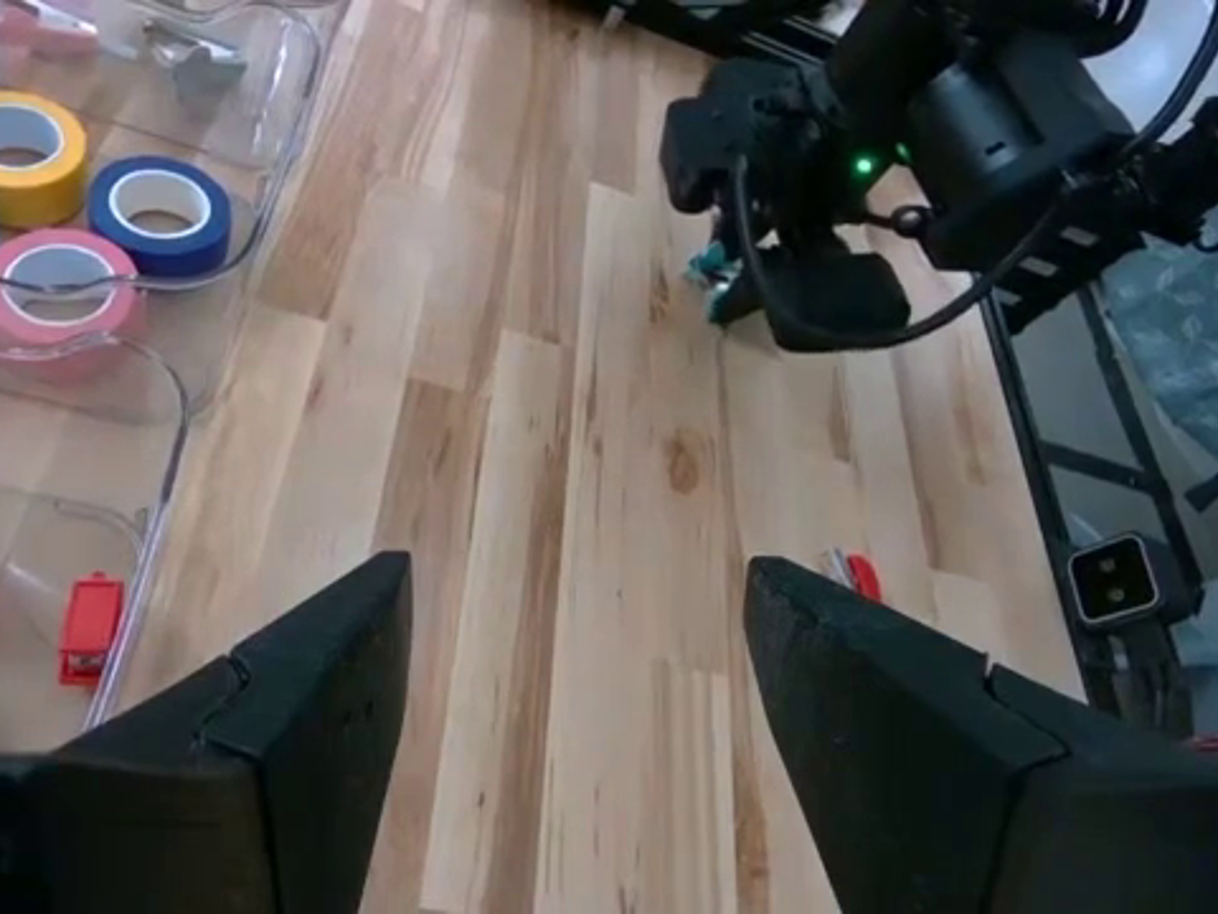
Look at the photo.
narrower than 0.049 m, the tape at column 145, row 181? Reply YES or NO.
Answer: NO.
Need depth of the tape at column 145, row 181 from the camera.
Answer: 0.39 m.
